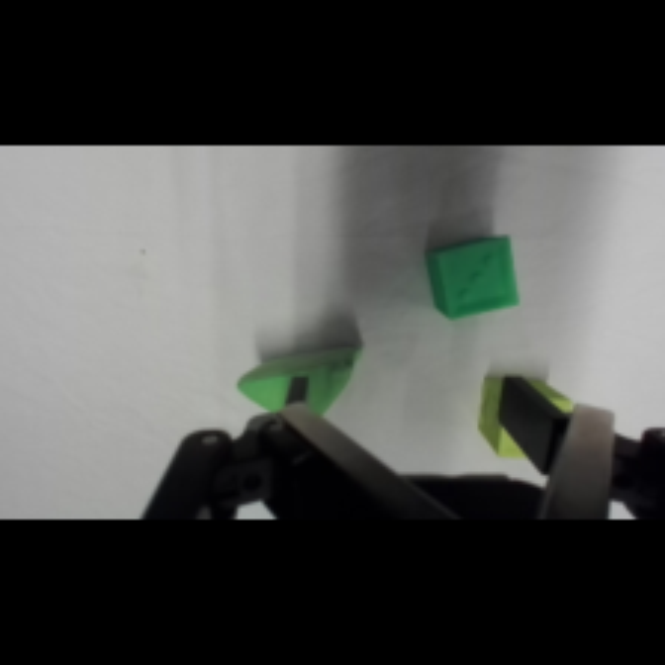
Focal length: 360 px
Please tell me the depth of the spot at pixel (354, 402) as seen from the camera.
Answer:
The depth is 37.0 cm.
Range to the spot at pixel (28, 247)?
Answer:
Approximately 34.6 cm.
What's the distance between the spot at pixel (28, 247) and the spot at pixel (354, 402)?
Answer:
Roughly 35.2 cm in a straight line.
